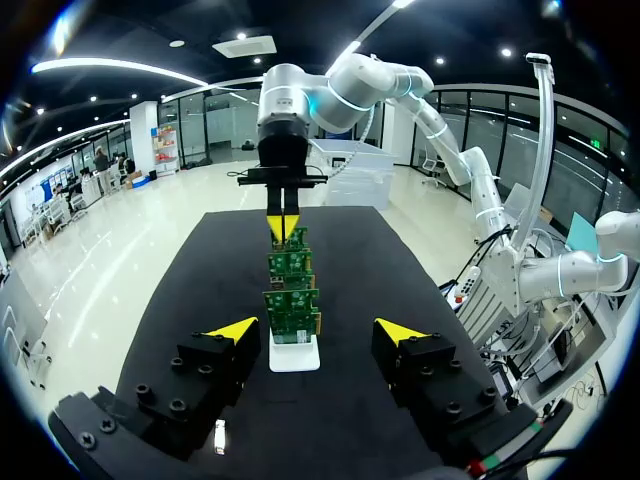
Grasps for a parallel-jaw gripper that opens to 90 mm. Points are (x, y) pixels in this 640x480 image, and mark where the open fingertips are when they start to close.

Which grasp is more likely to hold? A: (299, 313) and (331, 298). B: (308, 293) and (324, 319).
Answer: B

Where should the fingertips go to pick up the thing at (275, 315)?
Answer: [[256, 311], [327, 305]]

